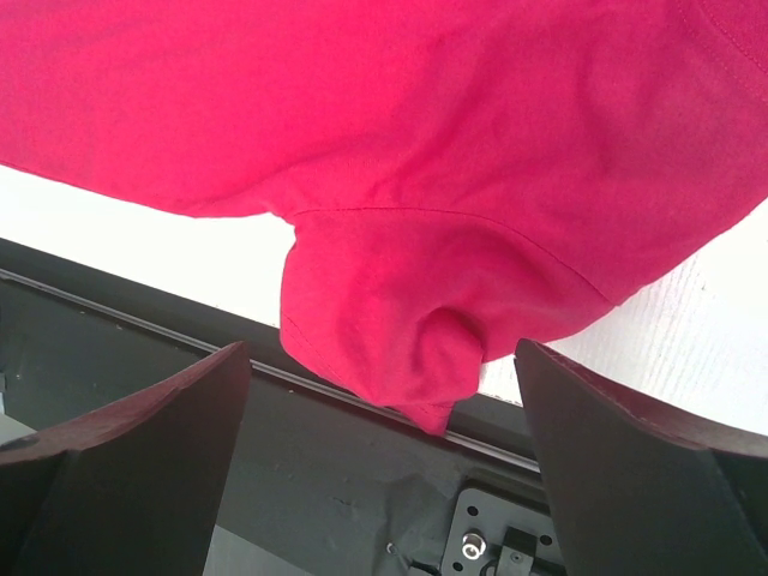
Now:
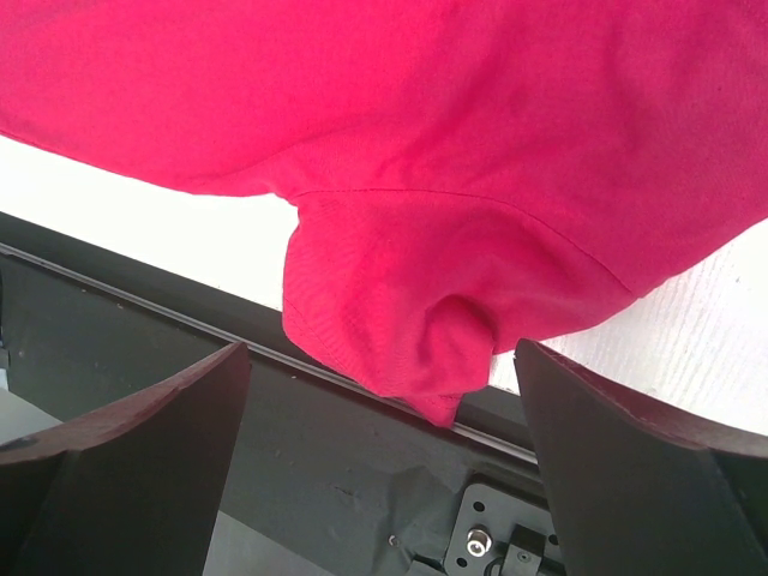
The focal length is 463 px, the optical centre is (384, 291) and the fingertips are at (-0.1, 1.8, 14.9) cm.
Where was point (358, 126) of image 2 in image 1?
[352, 149]
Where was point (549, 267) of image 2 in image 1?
[533, 278]
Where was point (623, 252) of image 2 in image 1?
[600, 264]
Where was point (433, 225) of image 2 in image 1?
[424, 241]
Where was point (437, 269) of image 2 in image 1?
[428, 282]
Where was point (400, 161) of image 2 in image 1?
[391, 181]
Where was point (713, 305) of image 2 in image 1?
[682, 311]
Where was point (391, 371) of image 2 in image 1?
[386, 381]
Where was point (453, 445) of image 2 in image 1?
[446, 452]
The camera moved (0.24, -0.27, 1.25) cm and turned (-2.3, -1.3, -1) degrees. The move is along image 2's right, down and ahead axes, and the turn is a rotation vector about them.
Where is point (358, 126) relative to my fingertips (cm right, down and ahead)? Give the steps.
Same point in image 1: (352, 149)
Lens distortion: small
Corrected for the turn = (352, 149) rotated by (2.3, 1.3, 1) degrees = (365, 128)
Disparity in x = 365 − 358 = 7 px, too small to triangulate
Depth ≈ 22.9 cm
Right of the camera = (x − centre x) × depth / focal length = (358 − 384) × 22.9 / 463 = -1.3 cm
Down from the camera = (y − centre y) × depth / focal length = (126 − 291) × 22.9 / 463 = -8.2 cm
Offset = (right, down, depth) − fingertips = (-1.3, -8.2, 22.9) − (-0.1, 1.8, 14.9) = (-1.2, -10.0, 8.0) cm
Would closing now pinch that exact spot? no
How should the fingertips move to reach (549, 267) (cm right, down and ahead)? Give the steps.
Same point in image 1: (533, 278)
Lens distortion: small
Corrected for the turn = (533, 278) rotated by (2.3, 1.3, 1) degrees = (545, 262)
Disparity in y = 262 − 267 = -5 px, too small to triangulate
Depth ≈ 20.2 cm
Right of the camera = (x − centre x) × depth / focal length = (549 − 384) × 20.2 / 463 = 7.2 cm
Down from the camera = (y − centre y) × depth / focal length = (267 − 291) × 20.2 / 463 = -1.0 cm
Offset = (right, down, depth) − fingertips = (7.2, -1.0, 20.2) − (-0.1, 1.8, 14.9) = (7.3, -2.8, 5.3) cm
Would closing now pinch that exact spot? no
